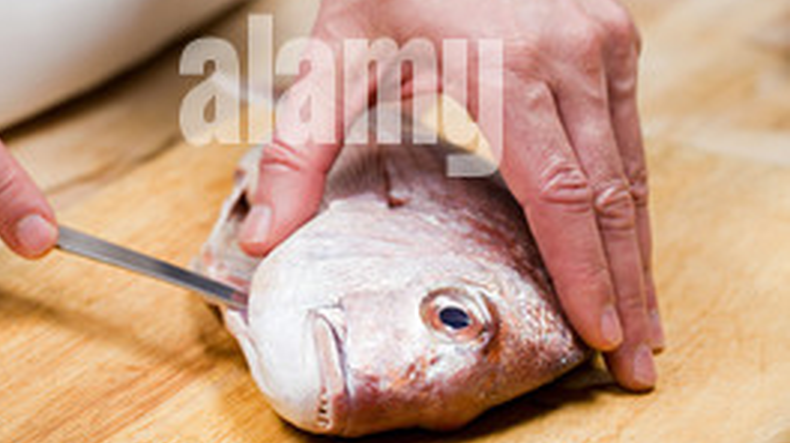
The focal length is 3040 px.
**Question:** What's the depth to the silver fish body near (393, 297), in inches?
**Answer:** 36.6

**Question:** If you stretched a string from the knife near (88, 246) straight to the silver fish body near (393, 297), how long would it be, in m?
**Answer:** 0.119

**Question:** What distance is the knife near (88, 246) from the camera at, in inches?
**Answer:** 39.2

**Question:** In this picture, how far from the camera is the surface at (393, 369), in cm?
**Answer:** 91.0

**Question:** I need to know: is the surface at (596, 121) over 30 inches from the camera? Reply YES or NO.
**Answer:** YES

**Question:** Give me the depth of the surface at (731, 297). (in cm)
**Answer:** 100.6

